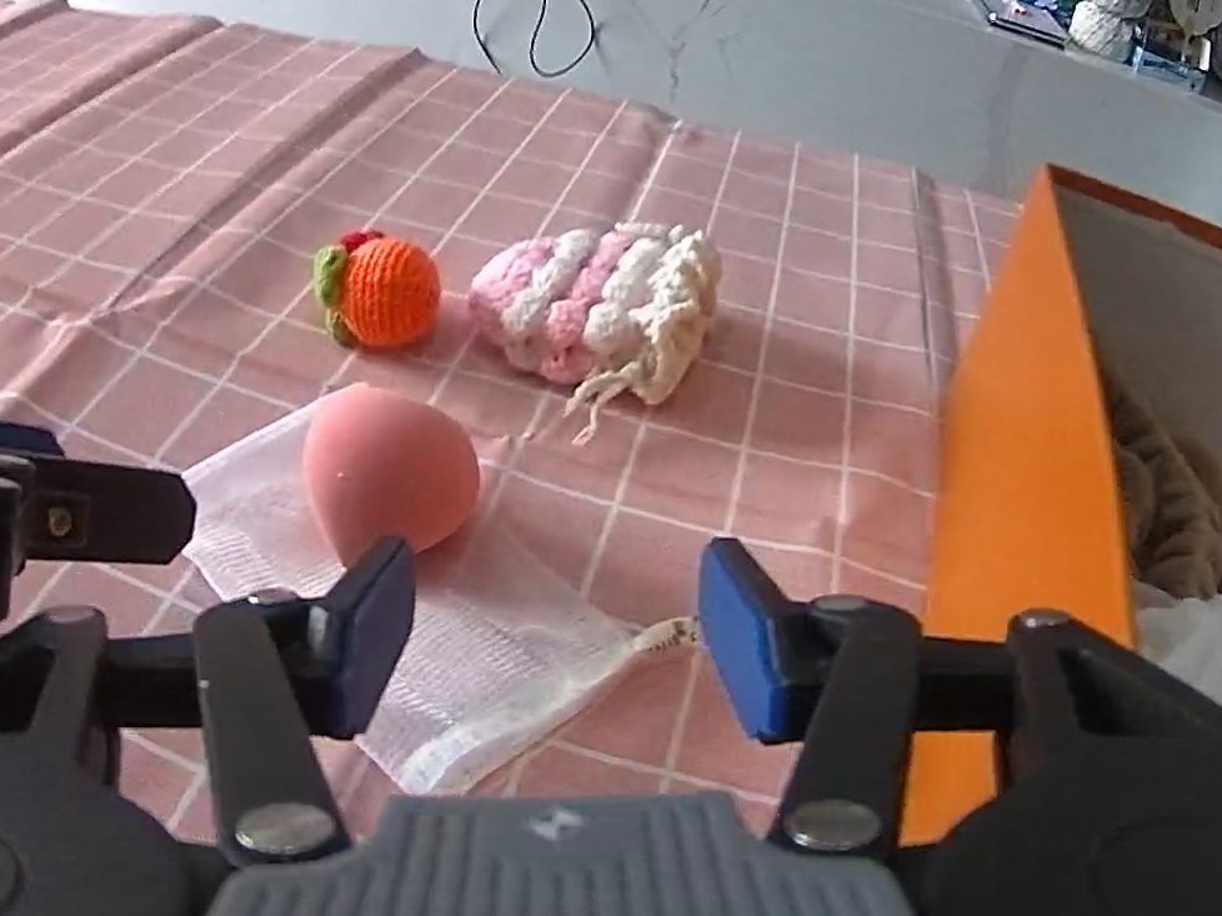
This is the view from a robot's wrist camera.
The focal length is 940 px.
> Right or left: which way would the pink checked cloth near (46, 213) need to move to be horizontally centred in the frame?
right
> Taking the pink checked cloth near (46, 213) as the fixed target, in which direction, right or left, must the orange crochet fruit near (379, 291) travel within the frame?
left
> Quick one: the orange crochet fruit near (379, 291) wider than 2 centimetres? Yes or no?
yes
